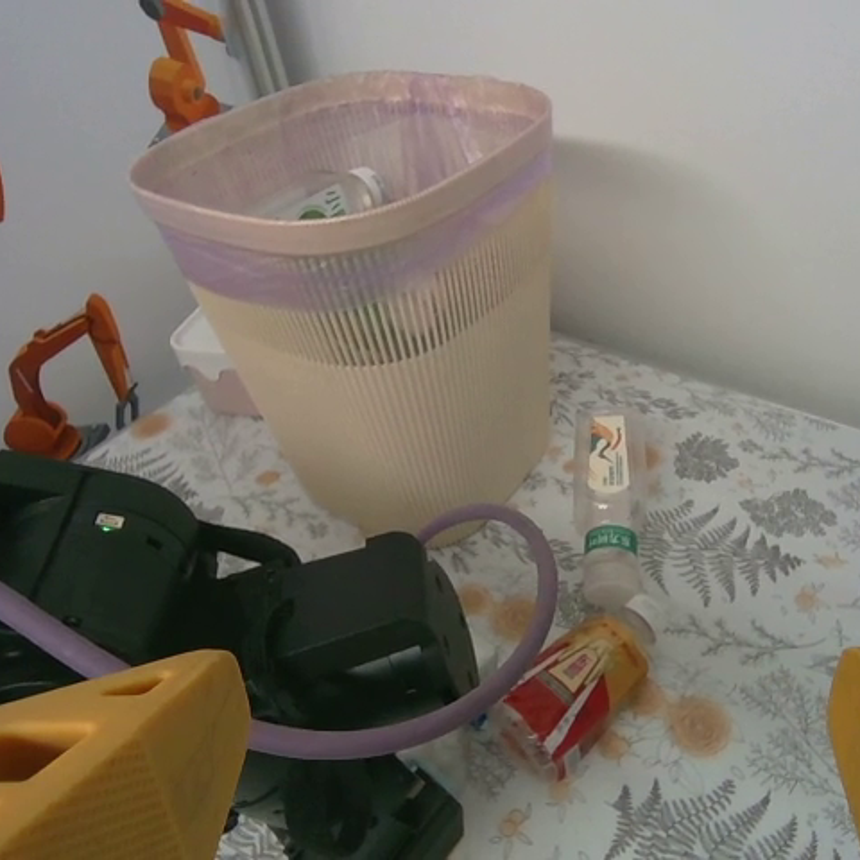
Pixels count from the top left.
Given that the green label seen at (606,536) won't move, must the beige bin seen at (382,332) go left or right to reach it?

Right.

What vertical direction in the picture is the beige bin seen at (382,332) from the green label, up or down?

Up.

